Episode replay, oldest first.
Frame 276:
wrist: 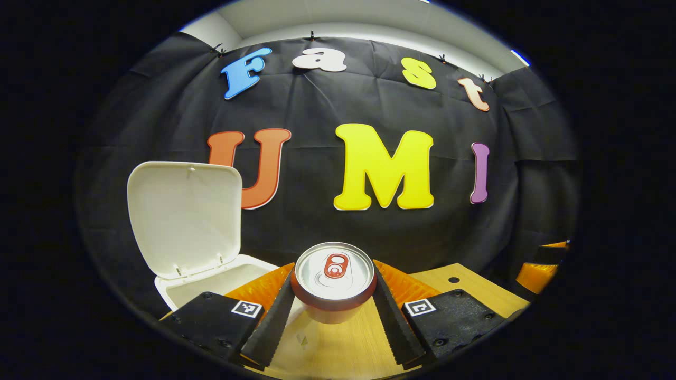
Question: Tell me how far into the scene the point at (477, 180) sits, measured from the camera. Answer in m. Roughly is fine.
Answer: 0.52 meters

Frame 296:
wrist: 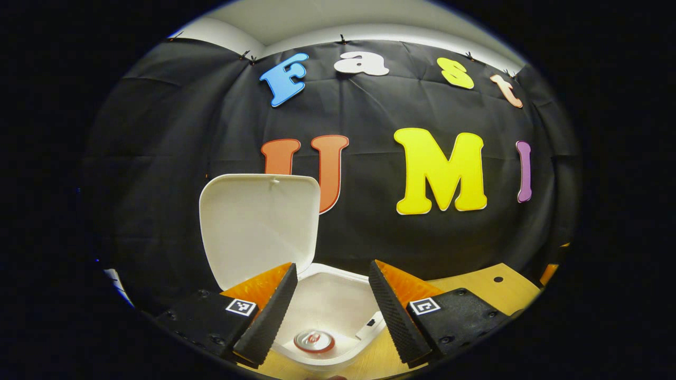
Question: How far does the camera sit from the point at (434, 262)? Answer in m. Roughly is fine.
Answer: 0.46 meters

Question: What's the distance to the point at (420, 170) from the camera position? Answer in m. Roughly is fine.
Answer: 0.46 meters

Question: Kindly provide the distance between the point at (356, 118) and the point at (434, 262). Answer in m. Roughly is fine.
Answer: 0.60 meters

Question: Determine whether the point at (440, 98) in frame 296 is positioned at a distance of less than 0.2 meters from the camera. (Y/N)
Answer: N

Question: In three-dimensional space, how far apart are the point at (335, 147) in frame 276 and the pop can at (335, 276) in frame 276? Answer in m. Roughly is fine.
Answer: 0.44 meters

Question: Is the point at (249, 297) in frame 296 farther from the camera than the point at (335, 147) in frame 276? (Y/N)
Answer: N

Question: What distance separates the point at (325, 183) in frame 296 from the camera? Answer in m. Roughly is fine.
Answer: 0.49 meters

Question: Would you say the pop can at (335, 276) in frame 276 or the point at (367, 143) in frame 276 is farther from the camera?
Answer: The point at (367, 143) in frame 276

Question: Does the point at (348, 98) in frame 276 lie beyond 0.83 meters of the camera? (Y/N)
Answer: N

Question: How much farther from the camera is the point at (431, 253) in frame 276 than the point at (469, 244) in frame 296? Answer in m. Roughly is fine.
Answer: 0.09 meters

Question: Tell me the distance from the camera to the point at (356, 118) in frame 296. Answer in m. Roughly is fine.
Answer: 0.50 meters

